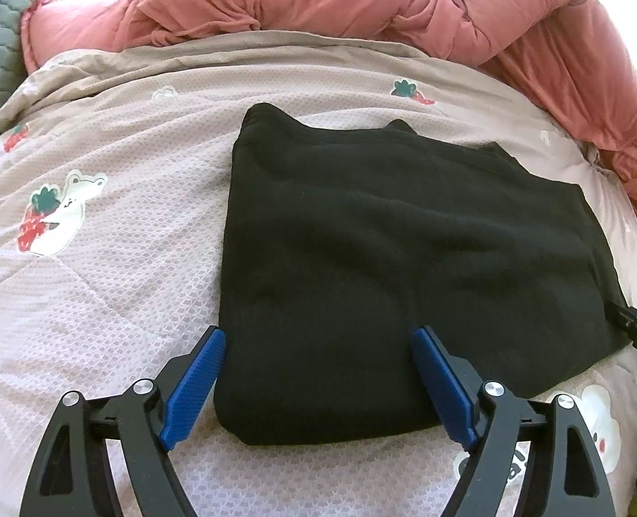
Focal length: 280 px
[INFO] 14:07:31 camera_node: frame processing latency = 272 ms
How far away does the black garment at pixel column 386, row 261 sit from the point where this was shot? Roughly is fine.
0.14 meters
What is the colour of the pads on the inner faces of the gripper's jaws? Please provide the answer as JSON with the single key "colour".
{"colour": "blue"}
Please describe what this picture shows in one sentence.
A folded black piece of fabric lies on pale printed bedding, with a bunched pink-red cover behind it and the two jaws of a gripper in the foreground.
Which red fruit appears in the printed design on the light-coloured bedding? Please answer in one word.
Strawberry
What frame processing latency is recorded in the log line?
272 ms
